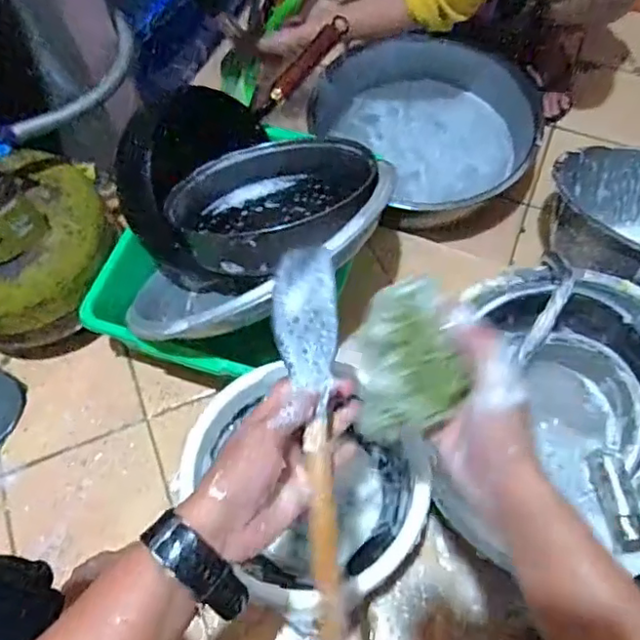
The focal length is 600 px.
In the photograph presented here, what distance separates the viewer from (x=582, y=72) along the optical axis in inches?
43.37

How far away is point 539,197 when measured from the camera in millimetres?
1057

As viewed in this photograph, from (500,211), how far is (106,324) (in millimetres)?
684

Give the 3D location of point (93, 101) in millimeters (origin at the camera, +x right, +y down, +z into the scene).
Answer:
(-285, -274, 753)

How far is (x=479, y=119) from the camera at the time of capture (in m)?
1.08

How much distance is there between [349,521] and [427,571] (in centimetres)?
12.1

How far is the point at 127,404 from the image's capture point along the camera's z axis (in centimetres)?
81.8

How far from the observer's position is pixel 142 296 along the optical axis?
0.82m

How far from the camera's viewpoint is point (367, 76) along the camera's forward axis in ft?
3.55

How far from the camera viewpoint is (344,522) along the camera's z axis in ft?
2.20

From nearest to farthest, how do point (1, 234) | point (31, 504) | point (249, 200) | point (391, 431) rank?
point (391, 431), point (1, 234), point (31, 504), point (249, 200)

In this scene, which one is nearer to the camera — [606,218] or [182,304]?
[182,304]

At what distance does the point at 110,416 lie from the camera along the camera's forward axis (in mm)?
811

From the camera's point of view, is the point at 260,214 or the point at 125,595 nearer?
the point at 125,595

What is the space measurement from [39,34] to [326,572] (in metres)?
0.70

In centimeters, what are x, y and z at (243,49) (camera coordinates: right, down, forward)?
(-12.7, -44.7, 98.8)

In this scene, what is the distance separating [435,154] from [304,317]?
740mm

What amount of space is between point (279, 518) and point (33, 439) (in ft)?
1.80

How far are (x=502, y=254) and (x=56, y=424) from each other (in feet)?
2.42

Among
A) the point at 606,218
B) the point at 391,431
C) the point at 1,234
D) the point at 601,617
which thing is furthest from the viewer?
the point at 606,218

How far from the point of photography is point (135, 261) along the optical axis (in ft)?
2.69

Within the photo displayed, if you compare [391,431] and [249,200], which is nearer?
[391,431]

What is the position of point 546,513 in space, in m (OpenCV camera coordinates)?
(0.125, 0.107, 0.330)
